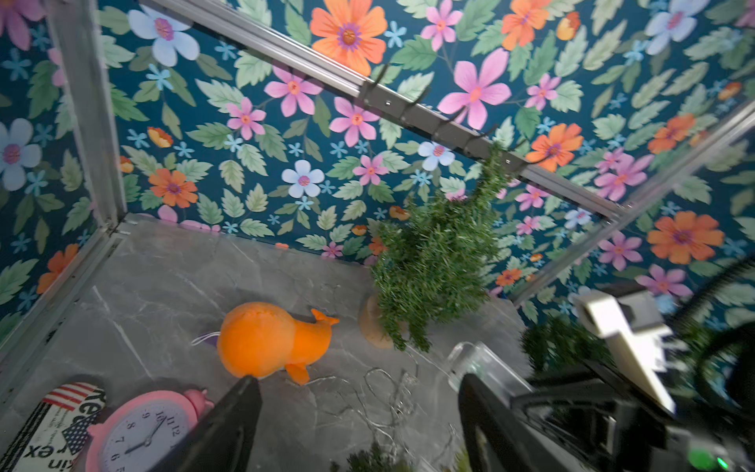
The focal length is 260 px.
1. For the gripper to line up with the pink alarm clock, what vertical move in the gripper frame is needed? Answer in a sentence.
The vertical component of the pink alarm clock's offset from the gripper axis, in the wrist image, is 259 mm down.
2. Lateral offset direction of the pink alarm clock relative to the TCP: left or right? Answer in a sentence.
With the gripper as reference, the pink alarm clock sits to the left.
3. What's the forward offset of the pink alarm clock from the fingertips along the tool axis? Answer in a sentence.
The along-axis distance from the fingertips to the pink alarm clock works out to 125 mm.
